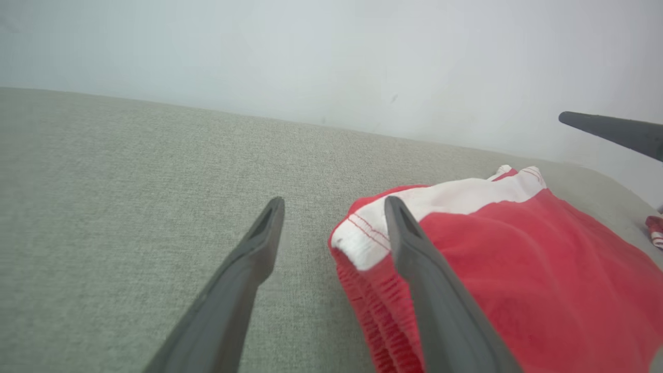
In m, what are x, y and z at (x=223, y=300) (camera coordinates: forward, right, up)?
(0.066, -0.029, -0.027)

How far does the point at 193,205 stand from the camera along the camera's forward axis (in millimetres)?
171

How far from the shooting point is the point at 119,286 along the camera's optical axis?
12.5cm

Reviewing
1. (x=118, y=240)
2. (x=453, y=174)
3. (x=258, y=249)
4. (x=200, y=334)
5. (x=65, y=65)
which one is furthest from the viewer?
(x=65, y=65)

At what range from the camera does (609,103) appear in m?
0.530

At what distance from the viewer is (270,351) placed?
12.2 centimetres

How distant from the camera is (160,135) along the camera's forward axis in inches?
8.71

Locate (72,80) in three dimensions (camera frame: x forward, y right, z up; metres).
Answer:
(0.367, -0.407, 0.181)

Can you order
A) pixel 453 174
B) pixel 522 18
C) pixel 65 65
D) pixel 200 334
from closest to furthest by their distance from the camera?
pixel 200 334
pixel 453 174
pixel 65 65
pixel 522 18

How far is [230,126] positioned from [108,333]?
0.659 feet

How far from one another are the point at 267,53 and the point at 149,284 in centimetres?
37.2

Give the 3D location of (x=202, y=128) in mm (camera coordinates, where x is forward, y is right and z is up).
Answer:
(243, -127, 67)

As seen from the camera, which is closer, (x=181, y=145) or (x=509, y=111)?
(x=181, y=145)

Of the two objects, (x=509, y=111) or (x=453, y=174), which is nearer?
(x=453, y=174)

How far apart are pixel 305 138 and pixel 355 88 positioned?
0.221 meters

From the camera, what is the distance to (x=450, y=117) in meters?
0.509

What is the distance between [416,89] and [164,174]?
16.93 inches

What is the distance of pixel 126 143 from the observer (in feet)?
0.668

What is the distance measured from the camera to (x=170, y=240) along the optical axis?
0.150 meters

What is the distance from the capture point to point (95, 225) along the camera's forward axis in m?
0.145

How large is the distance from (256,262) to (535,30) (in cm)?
58.3

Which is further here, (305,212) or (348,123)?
(348,123)

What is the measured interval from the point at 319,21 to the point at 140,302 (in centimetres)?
40.4
